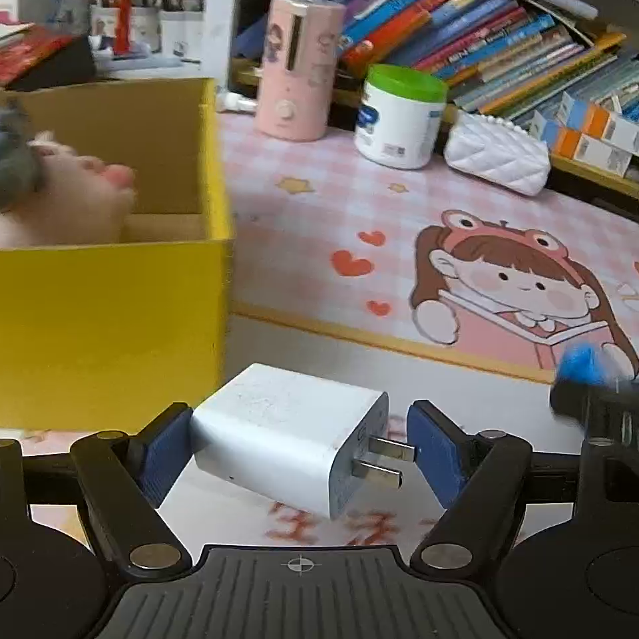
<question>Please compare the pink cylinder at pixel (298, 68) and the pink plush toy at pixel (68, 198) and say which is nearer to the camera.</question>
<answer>The pink plush toy is in front.</answer>
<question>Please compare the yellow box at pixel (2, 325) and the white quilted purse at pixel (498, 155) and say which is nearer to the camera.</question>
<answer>The yellow box is in front.</answer>
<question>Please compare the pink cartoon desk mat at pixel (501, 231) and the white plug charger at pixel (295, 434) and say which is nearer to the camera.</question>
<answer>The white plug charger is in front.</answer>
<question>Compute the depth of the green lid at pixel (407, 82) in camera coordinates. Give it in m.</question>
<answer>The depth is 0.50 m.</answer>
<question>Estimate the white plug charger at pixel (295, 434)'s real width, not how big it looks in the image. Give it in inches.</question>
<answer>My estimate is 2 in.</answer>
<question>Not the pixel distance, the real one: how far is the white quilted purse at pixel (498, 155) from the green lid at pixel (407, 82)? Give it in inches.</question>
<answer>5 in</answer>
